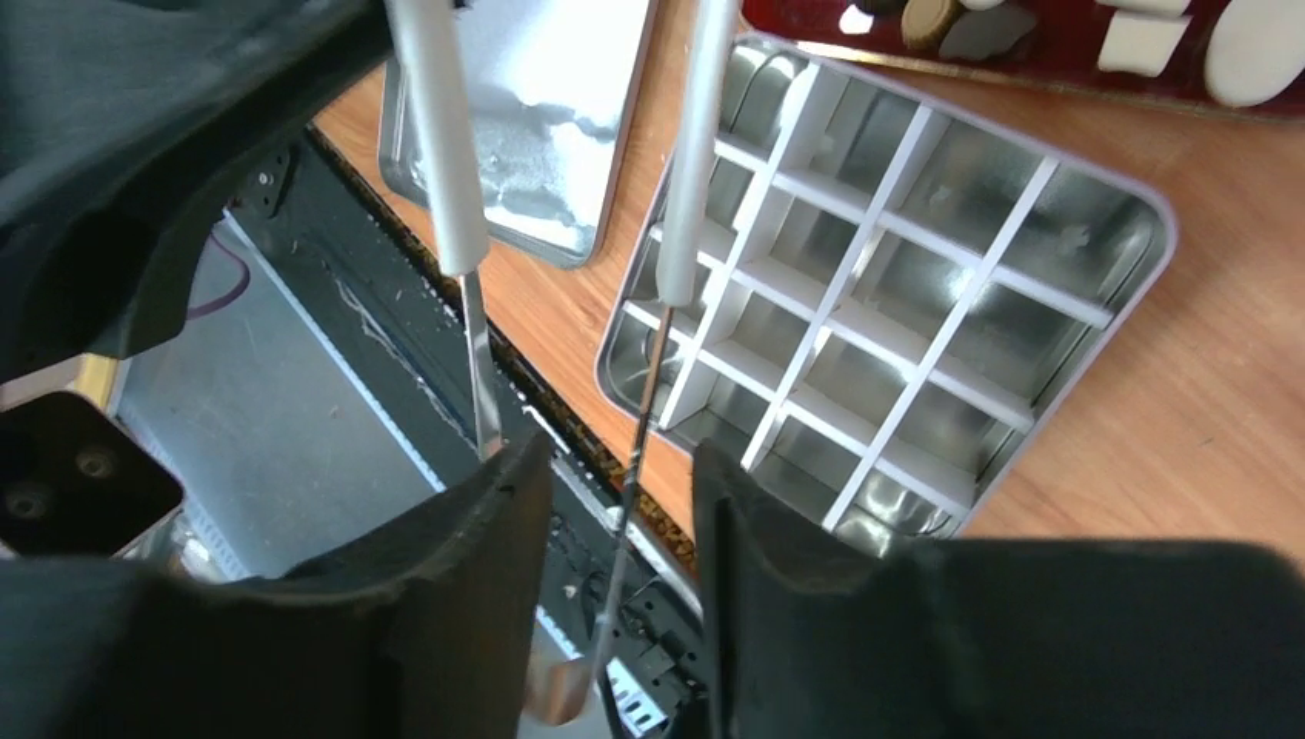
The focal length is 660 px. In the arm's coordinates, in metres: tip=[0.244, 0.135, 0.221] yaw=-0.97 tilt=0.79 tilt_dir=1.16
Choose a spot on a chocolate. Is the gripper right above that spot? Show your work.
Chocolate: at (1138, 31)
Spot straight below the gripper: (808, 334)
Error right in the image ≈ 0.103 m
Error up in the image ≈ 0.108 m
Image right, in the arm's axes = (cos(yaw), sin(yaw)) = (cos(-0.97), sin(-0.97)) = (0.565, -0.825)
Image up, in the arm's axes = (-sin(yaw), cos(yaw)) = (0.825, 0.565)
Move = error right · image right + error up · image up = 0.103 · (0.565, -0.825) + 0.108 · (0.825, 0.565) = (0.147, -0.024) m
New position = tip + move = (0.244, 0.135) + (0.147, -0.024) = (0.391, 0.111) m
Distance to move = √(0.147² + (-0.024)²) = 0.149 m
Lined up (within 0.02 m)? 0.149 ≥ 0.02, so no
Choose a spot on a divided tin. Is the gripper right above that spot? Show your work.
Divided tin: at (908, 308)
Spot straight below the gripper: (808, 334)
Error right in the image ≈ 0.033 m
Error up in the image ≈ 0.008 m
Image right, in the arm's axes = (cos(yaw), sin(yaw)) = (cos(-0.97), sin(-0.97)) = (0.565, -0.825)
Image up, in the arm's axes = (-sin(yaw), cos(yaw)) = (0.825, 0.565)
Move = error right · image right + error up · image up = 0.033 · (0.565, -0.825) + 0.008 · (0.825, 0.565) = (0.025, -0.023) m
New position = tip + move = (0.244, 0.135) + (0.025, -0.023) = (0.269, 0.112) m
Distance to move = √(0.025² + (-0.023)²) = 0.034 m
Lined up (within 0.02 m)? 0.034 ≥ 0.02, so no
